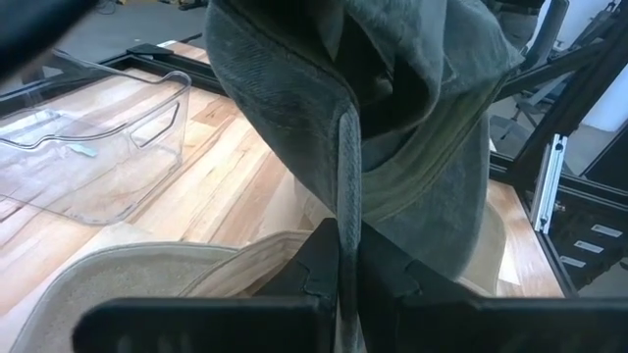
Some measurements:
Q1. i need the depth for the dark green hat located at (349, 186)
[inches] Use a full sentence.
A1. In this image, the depth of the dark green hat located at (349, 186) is roughly 3.3 inches.

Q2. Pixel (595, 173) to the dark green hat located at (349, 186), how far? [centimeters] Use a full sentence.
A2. The straight-line distance between pixel (595, 173) and the dark green hat located at (349, 186) is 300.0 centimeters.

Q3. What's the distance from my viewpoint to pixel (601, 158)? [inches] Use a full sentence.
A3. Pixel (601, 158) appears at a camera distance of 89.2 inches.

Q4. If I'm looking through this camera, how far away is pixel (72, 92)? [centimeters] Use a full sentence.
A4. The distance between the lens and pixel (72, 92) is 47.5 centimeters.

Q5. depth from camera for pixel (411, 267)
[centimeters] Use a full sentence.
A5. Pixel (411, 267) appears at a camera distance of 7.1 centimeters.

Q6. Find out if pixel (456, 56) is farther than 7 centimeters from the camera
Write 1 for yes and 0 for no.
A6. 1

